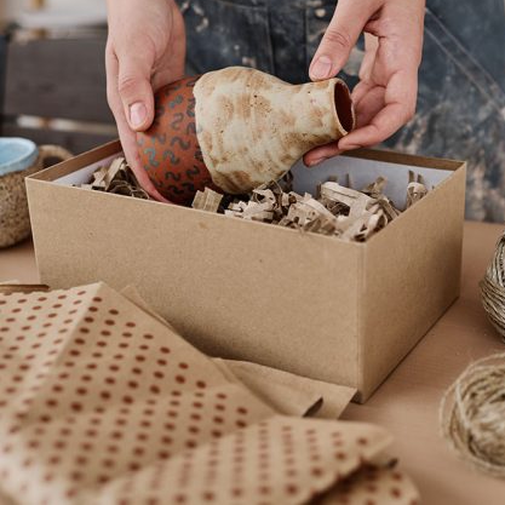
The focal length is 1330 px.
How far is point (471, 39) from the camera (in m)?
1.282
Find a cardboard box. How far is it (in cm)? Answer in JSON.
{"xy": [267, 265], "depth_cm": 86.3}
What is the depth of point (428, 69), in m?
1.269
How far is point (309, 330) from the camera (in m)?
0.868
